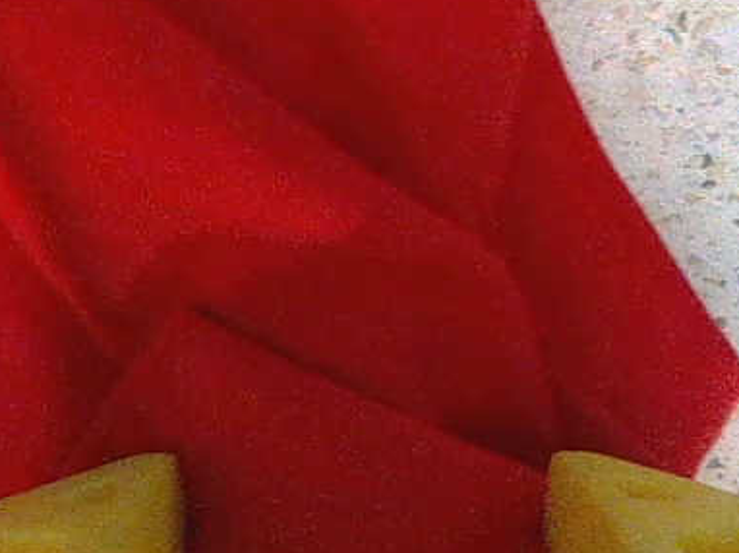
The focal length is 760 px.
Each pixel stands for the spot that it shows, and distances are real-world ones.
Prompt: Estimate the distance that separates the spot at pixel (529, 55) and the spot at pixel (395, 217).
Response: 3.4 cm

Prompt: Estimate the distance that separates the spot at pixel (93, 482) and the spot at pixel (22, 436).
Response: 1.9 cm

Prompt: Estimate the distance that separates the spot at pixel (120, 6) and the spot at pixel (443, 236).
Response: 5.0 cm

Prompt: Depth estimate for the spot at pixel (120, 6), please.
Response: 9.1 cm

Prompt: I want to know how far the spot at pixel (22, 436) is from the camera.
Response: 9.7 cm

Prompt: How far does the spot at pixel (115, 296) lie from the point of view of this shot?
Response: 9.6 cm

Prompt: depth from camera for the spot at pixel (443, 236)
Response: 9.7 cm

